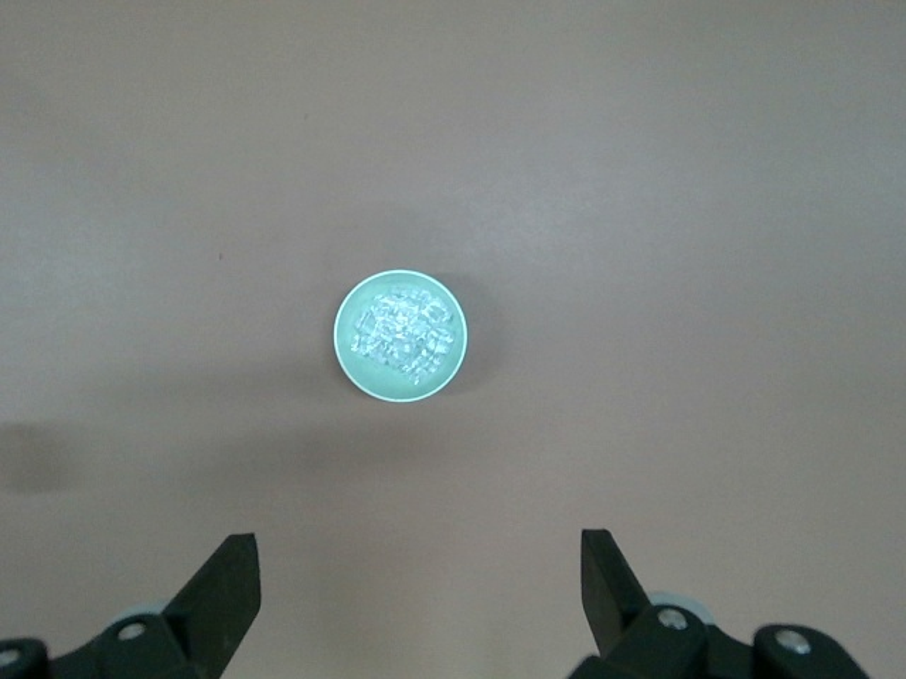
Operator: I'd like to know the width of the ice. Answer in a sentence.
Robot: The breadth of the ice is about 98 mm.
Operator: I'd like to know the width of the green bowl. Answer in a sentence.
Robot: The breadth of the green bowl is about 135 mm.
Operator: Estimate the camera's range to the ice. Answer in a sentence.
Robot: The distance between the lens and the ice is 581 mm.
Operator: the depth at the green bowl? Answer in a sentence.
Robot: In camera coordinates, the green bowl has a depth of 581 mm.
